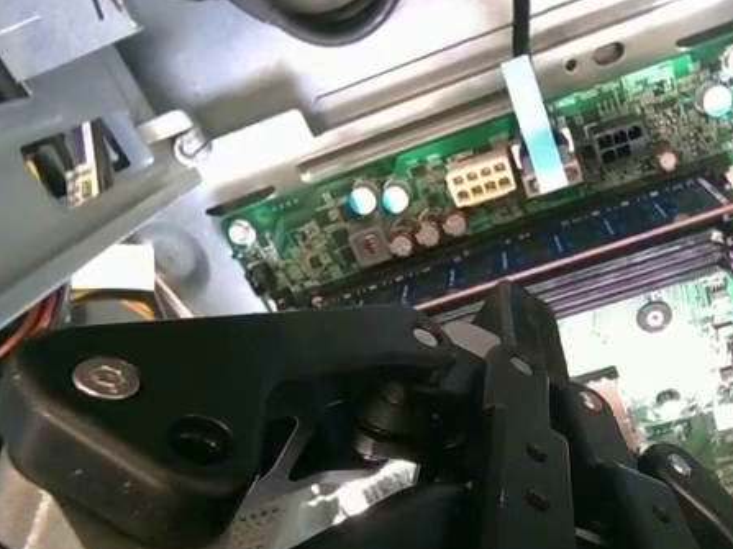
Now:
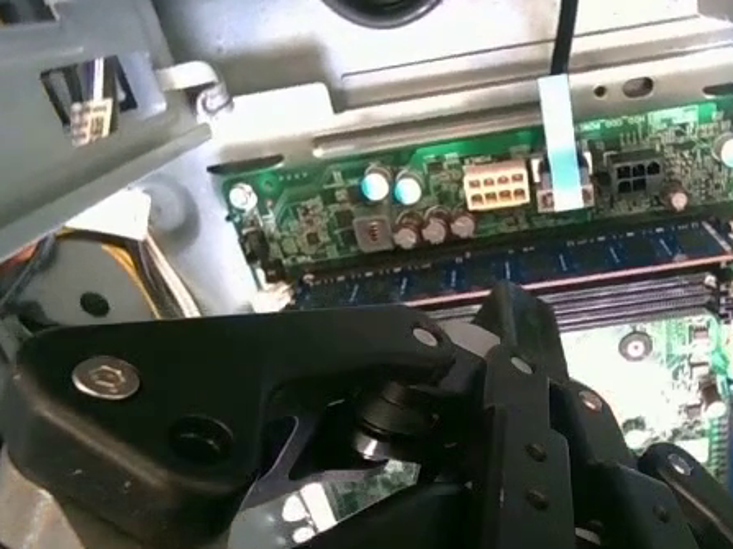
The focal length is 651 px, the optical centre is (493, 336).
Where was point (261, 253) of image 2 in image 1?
[269, 284]
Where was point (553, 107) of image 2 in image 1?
[519, 90]
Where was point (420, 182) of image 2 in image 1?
[407, 189]
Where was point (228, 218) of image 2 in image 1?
[233, 256]
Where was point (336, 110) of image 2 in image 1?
[316, 133]
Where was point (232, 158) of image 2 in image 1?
[227, 197]
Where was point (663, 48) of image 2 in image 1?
[628, 8]
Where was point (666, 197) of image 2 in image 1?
[655, 159]
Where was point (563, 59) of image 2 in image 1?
[523, 41]
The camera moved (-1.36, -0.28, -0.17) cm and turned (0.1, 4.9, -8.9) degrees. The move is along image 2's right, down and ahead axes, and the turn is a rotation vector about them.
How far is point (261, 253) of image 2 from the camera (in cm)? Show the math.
Same point in image 1: (269, 284)
Lens distortion: small
Without the rotation = (269, 284) rotated by (-0.1, -4.9, 8.9) degrees = (216, 244)
Parallax in x = 216 − 261 = -45 px
Pixels from centre = 216 − 493 = -277 px
Depth = (focal length × move right − pixels from centre × move ahead) ÷ parallax = (651 × (-1.36) − (-277) × (-0.17)) ÷ (-45) = (-885.36 − 47.09) ÷ (-45) = -932.45 ÷ (-45) = 20.7 cm
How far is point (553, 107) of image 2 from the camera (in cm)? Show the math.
Same point in image 1: (519, 90)
Lens distortion: small
Without the rotation = (519, 90) rotated by (-0.1, -4.9, 8.9) degrees = (501, 94)
Parallax in x = 501 − 553 = -52 px
Pixels from centre = 501 − 493 = 8 px
Depth = (focal length × move right − pixels from centre × move ahead) ÷ parallax = (651 × (-1.36) − 8 × (-0.17)) ÷ (-52) = (-885.36 − (-1.36)) ÷ (-52) = -884 ÷ (-52) = 17.0 cm
